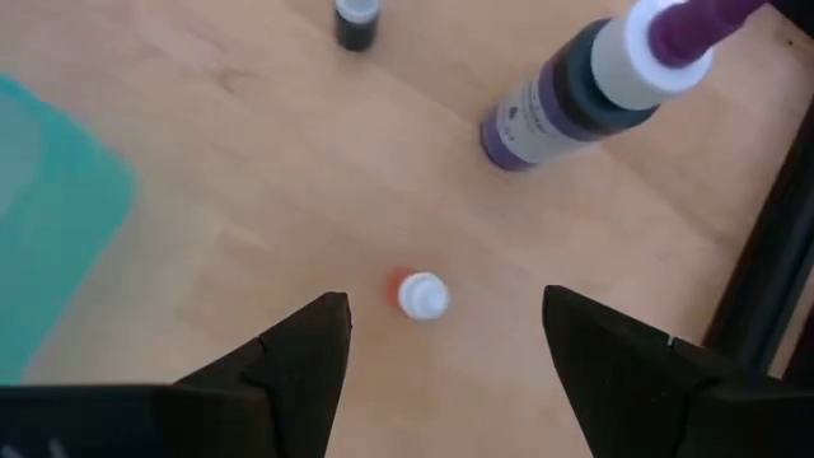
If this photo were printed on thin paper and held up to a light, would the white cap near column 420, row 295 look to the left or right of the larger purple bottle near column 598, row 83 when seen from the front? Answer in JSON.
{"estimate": "left"}

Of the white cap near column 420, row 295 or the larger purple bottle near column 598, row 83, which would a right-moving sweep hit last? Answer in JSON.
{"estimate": "the larger purple bottle"}

